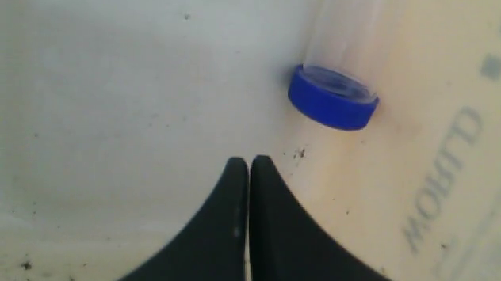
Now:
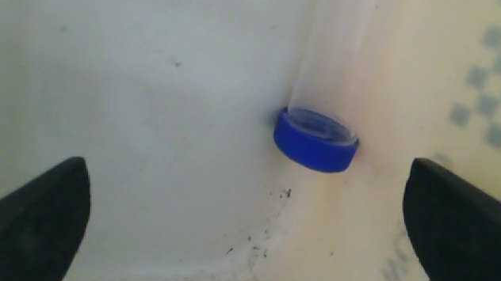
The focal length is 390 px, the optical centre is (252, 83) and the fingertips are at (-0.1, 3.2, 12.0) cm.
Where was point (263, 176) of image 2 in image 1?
[276, 135]
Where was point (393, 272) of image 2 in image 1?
[414, 230]
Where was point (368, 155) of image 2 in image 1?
[388, 113]
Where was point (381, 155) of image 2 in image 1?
[402, 113]
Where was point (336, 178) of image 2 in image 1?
[353, 137]
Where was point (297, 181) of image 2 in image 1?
[313, 140]
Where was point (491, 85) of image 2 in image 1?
out of view
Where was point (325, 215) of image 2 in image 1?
[340, 175]
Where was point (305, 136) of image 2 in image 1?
[322, 92]
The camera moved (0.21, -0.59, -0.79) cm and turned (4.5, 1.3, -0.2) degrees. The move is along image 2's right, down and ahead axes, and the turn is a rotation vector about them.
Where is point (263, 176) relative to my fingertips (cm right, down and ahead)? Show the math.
In image 1: (276, 135)
Lens distortion: small
With the camera's turn undone = (276, 135) rotated by (-4.5, -1.3, 0.2) degrees = (267, 167)
Shift in y = 167 - 176 = -9 px, too small to triangulate
Depth: about 18.5 cm
Right of the camera = (x - centre x) * depth / focal length = (263 - 252) * 18.5 / 390 = 0.5 cm
Down from the camera = (y - centre y) * depth / focal length = (176 - 83) * 18.5 / 390 = 4.4 cm
Offset = (right, down, depth) - fingertips = (0.5, 4.4, 18.5) - (-0.1, 3.2, 12.0) = (0.6, 1.2, 6.5) cm
Is that point where the fingertips would close? no
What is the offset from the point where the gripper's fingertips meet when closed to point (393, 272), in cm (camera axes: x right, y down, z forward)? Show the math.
In image 1: (414, 230)
Lens distortion: small
With the camera's turn undone = (414, 230) rotated by (-4.5, -1.3, 0.2) degrees = (408, 265)
Shift in x = 408 - 393 = 15 px
Pixels from centre = 408 - 252 = 156 px
Depth = (focal length * move right - pixels from centre * move ahead) / shift = (390 * 0.21 - 156 * (-0.79)) / 15 = (81.9 - (-123.24)) / 15 = 205.14 / 15 = 13.7 cm
Right of the camera = (x - centre x) * depth / focal length = (393 - 252) * 13.7 / 390 = 5.0 cm
Down from the camera = (y - centre y) * depth / focal length = (272 - 83) * 13.7 / 390 = 6.6 cm
Offset = (right, down, depth) - fingertips = (5.0, 6.6, 13.7) - (-0.1, 3.2, 12.0) = (5.1, 3.4, 1.7) cm
Is that point where the fingertips would close? no
